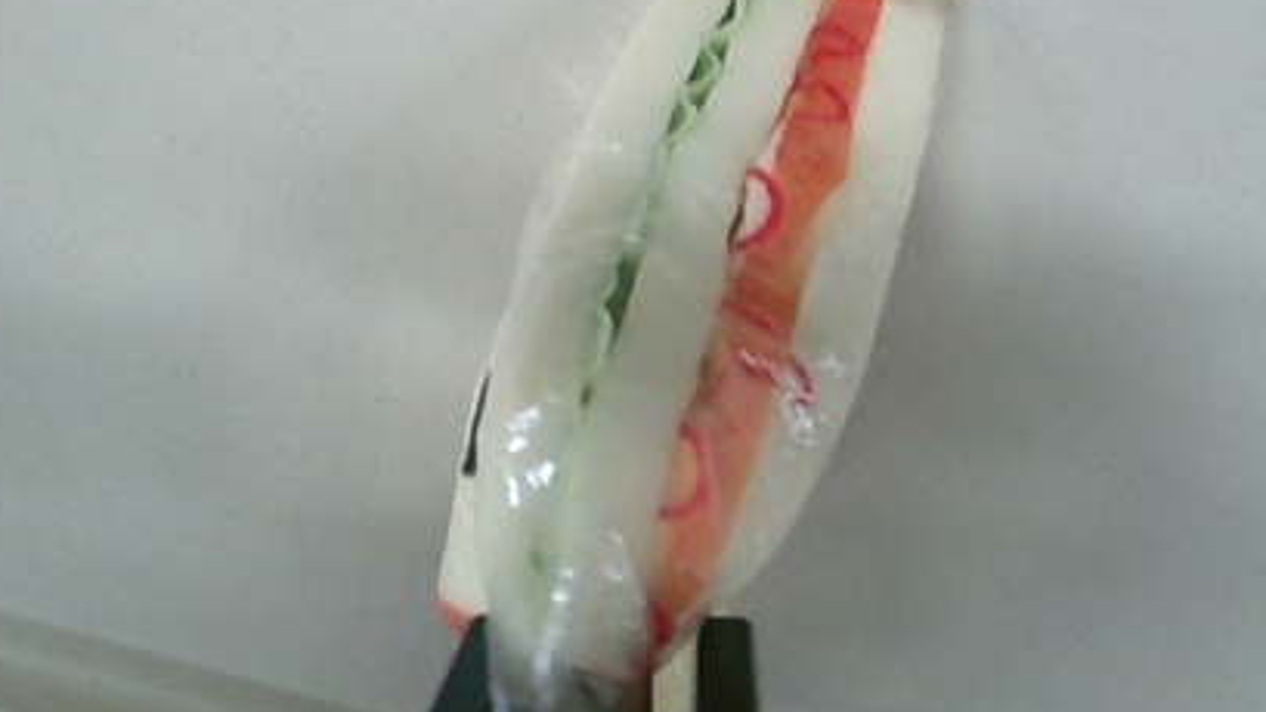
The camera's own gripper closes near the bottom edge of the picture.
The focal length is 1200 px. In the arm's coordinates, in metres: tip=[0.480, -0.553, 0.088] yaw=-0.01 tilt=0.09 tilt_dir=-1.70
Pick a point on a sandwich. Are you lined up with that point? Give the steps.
Sandwich: pixel (704, 267)
Going straight down, the gripper lands at: (615, 678)
Offset right in the picture ≈ 0.012 m
Offset up in the picture ≈ 0.057 m
Picture right, in the arm's axes = (cos(yaw), sin(yaw)) = (cos(-0.01), sin(-0.01)) = (1.000, -0.010)
Picture up, in the arm's axes = (-sin(yaw), cos(yaw)) = (0.010, 1.000)
Move = offset right × picture right + offset up × picture up = 0.012 × (1.000, -0.010) + 0.057 × (0.010, 1.000) = (0.013, 0.057) m
New position = tip + move = (0.480, -0.553) + (0.013, 0.057) = (0.493, -0.496) m
Distance to move = √(0.013² + 0.057²) = 0.058 m
Lined up (within 0.02 m)? 0.058 ≥ 0.02, so no
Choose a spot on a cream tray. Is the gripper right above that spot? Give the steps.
Cream tray: pixel (78, 1)
Going straight down, the gripper lands at: (615, 678)
Offset right in the picture ≈ -0.103 m
Offset up in the picture ≈ 0.089 m
Picture right, in the arm's axes = (cos(yaw), sin(yaw)) = (cos(-0.01), sin(-0.01)) = (1.000, -0.010)
Picture up, in the arm's axes = (-sin(yaw), cos(yaw)) = (0.010, 1.000)
Move = offset right × picture right + offset up × picture up = -0.103 × (1.000, -0.010) + 0.089 × (0.010, 1.000) = (-0.102, 0.090) m
New position = tip + move = (0.480, -0.553) + (-0.102, 0.090) = (0.378, -0.463) m
Distance to move = √((-0.102)² + 0.090²) = 0.136 m
Lined up (within 0.02 m)? 0.136 ≥ 0.02, so no
